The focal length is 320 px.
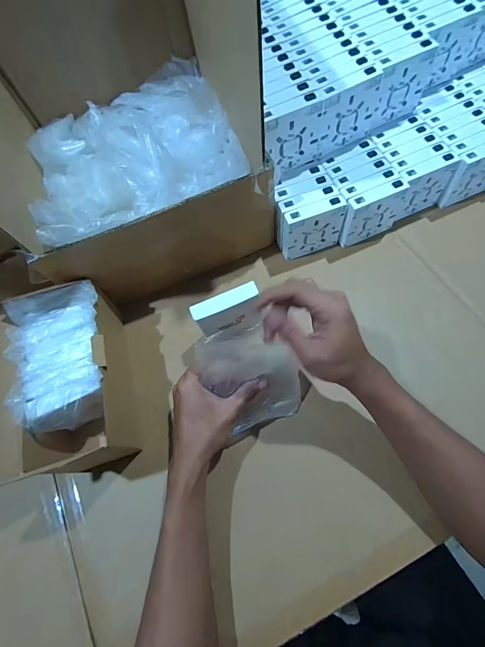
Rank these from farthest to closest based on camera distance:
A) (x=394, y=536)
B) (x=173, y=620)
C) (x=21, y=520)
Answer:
(x=21, y=520), (x=394, y=536), (x=173, y=620)

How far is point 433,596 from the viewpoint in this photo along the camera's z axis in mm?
405

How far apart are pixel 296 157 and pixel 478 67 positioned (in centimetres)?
34.9

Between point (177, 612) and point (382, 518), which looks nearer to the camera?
point (177, 612)

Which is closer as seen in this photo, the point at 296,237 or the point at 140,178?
the point at 140,178

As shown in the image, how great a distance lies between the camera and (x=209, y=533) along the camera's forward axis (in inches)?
14.48

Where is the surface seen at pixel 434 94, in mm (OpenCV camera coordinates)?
(297, -353, 501)

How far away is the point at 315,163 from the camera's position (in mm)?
473

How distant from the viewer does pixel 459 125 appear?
18.47 inches

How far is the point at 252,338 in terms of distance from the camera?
386 mm

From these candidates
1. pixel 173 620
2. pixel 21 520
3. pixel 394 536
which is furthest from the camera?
pixel 21 520

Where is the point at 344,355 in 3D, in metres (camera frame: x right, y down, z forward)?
(0.094, 0.030, 0.300)

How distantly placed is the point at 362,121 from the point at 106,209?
1.246 feet

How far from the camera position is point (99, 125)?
1.494ft

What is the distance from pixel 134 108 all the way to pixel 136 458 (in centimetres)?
51.1

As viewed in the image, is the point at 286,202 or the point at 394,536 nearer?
the point at 394,536

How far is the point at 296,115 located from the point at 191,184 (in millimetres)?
158

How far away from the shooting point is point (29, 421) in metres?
0.342

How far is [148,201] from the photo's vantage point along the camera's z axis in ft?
1.356

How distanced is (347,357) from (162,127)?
45.8 centimetres

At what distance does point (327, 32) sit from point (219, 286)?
37.8 cm

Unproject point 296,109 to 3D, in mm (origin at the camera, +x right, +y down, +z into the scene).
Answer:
(66, -260, 395)

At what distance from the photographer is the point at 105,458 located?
0.402 m
